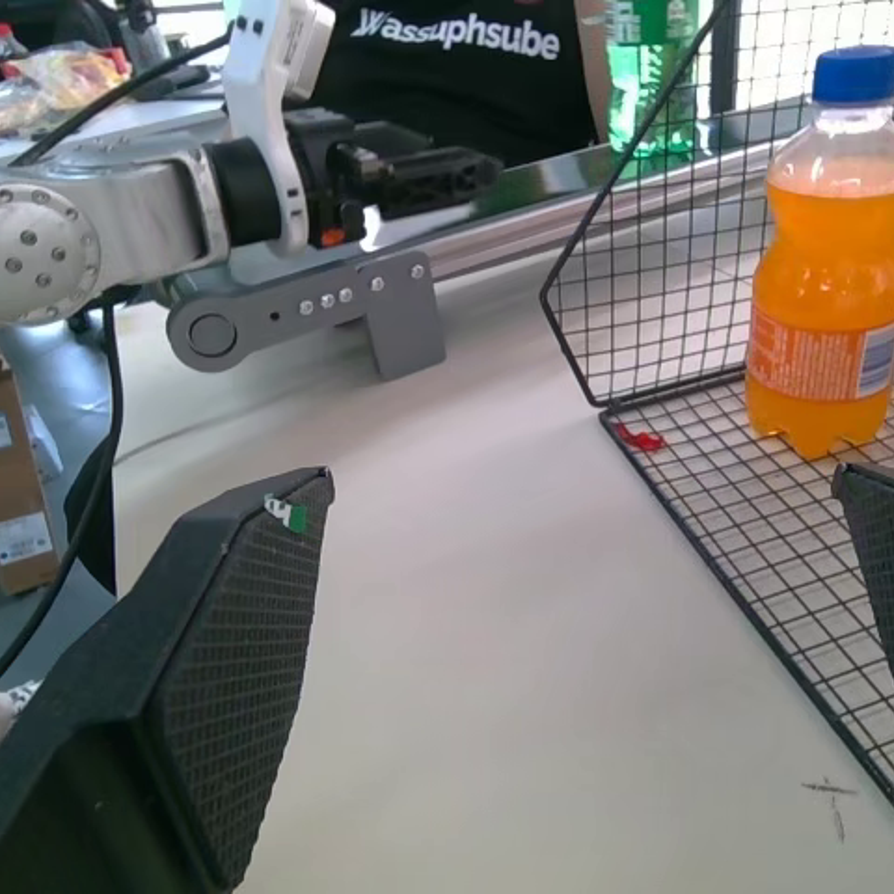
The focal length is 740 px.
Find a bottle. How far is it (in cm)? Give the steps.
Location: (833, 284)
Edges: (807, 457), (867, 48)
Size in pixels = √((867 - 807)² + (457 - 48)²) = 413 px
True size ≈ 15.7 cm
Depth = focal length · true size / size in pixels = 740 · 15.7 / 413 = 28.1 cm
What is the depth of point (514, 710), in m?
0.234
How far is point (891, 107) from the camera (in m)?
0.257
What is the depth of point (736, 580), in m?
0.267
